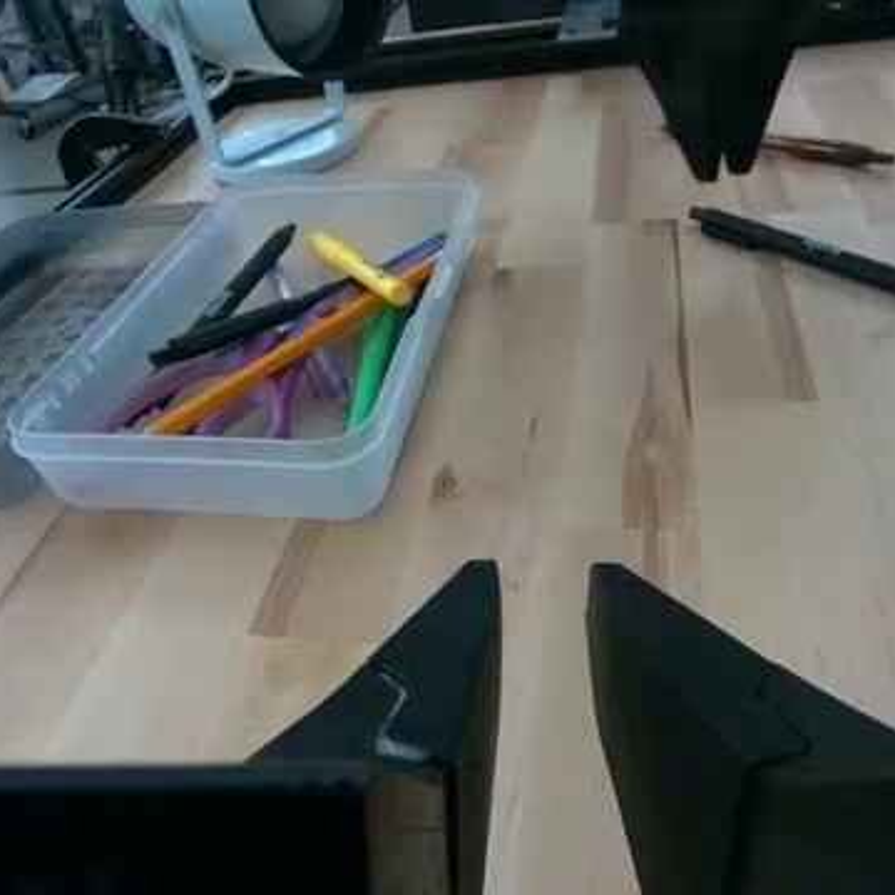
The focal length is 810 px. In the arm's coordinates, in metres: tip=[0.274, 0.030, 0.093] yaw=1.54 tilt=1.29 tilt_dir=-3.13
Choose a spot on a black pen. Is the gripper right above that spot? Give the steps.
Black pen: at (729, 227)
Where the gripper would land: below the image
Error right in the image ≈ 0.102 m
Error up in the image ≈ 0.291 m
Image right, in the arm's axes = (cos(yaw), sin(yaw)) = (cos(1.54), sin(1.54)) = (0.031, 1.000)
Image up, in the arm's axes = (-sin(yaw), cos(yaw)) = (-1.000, 0.031)
Move = error right · image right + error up · image up = 0.102 · (0.031, 1.000) + 0.291 · (-1.000, 0.031) = (-0.288, 0.111) m
Goal = tip + move = (0.274, 0.030) + (-0.288, 0.111) = (-0.014, 0.141) m
Length of the move = √((-0.288)² + 0.111²) = 0.309 m
Lined up (within 0.02 m)? 0.309 ≥ 0.02, so no
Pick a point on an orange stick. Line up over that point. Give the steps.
Orange stick: at (326, 326)
Where the gripper would land: below the image
Error right in the image ≈ -0.075 m
Error up in the image ≈ 0.210 m
Image right, in the arm's axes = (cos(yaw), sin(yaw)) = (cos(1.54), sin(1.54)) = (0.031, 1.000)
Image up, in the arm's axes = (-sin(yaw), cos(yaw)) = (-1.000, 0.031)
Move = error right · image right + error up · image up = -0.075 · (0.031, 1.000) + 0.210 · (-1.000, 0.031) = (-0.212, -0.068) m
Goal = tip + move = (0.274, 0.030) + (-0.212, -0.068) = (0.062, -0.038) m
Length of the move = √((-0.212)² + (-0.068)²) = 0.223 m
Lined up before moving (within 0.02 m)? 0.223 ≥ 0.02, so no
